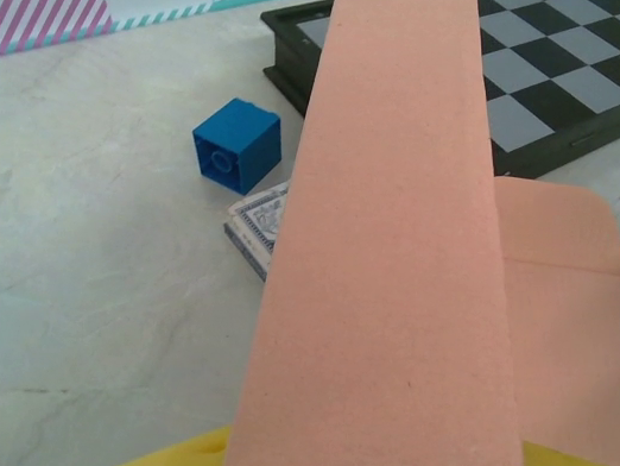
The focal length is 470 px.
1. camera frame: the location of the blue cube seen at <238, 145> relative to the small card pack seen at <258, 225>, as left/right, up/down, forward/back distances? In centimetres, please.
1.4 cm to the left / 4.4 cm up / 1.4 cm forward.
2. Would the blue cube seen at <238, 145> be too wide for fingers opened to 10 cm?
Nope.
